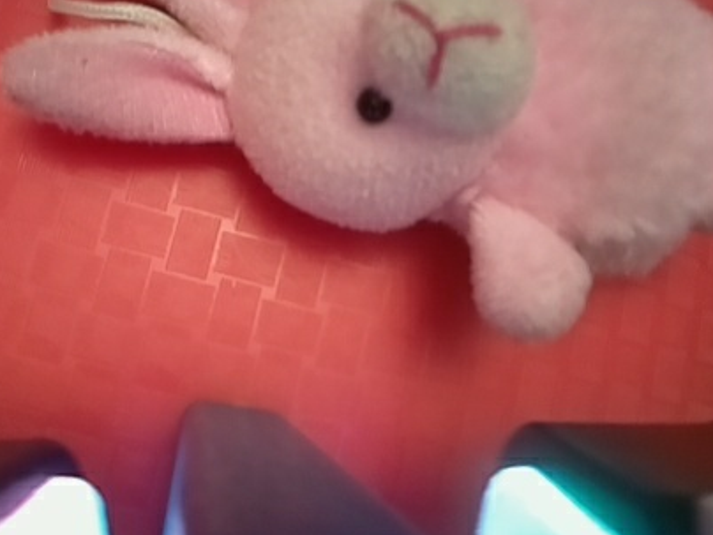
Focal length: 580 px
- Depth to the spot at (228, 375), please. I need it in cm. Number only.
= 8.3
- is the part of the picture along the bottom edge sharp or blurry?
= blurry
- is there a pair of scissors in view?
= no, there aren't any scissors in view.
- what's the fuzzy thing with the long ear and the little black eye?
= it's a pink plush bunny.
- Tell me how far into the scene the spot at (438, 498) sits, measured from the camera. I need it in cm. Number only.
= 8.9
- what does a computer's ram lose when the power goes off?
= the data stored in it
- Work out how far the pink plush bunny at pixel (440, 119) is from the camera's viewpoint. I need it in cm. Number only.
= 6.0
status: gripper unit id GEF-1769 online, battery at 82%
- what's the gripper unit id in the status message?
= GEF-1769
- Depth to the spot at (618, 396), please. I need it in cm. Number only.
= 10.0
